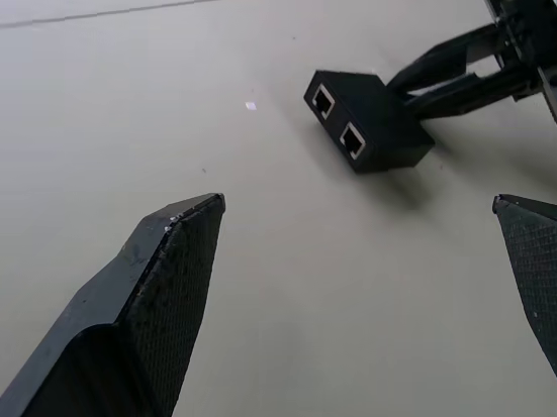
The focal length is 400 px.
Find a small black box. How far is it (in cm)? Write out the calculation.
Location: (362, 115)
Opposite edges: (326, 72), (403, 167)
Apparent span = sqrt((403 - 326)^2 + (167 - 72)^2) = 122 px
Physical span ≈ 6.1 cm
Distance from the camera = focal length * physical span / apparent span = 400 * 6.1 / 122 = 20.0 cm
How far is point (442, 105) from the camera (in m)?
0.214
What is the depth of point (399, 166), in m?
0.199
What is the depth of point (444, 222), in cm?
18.6
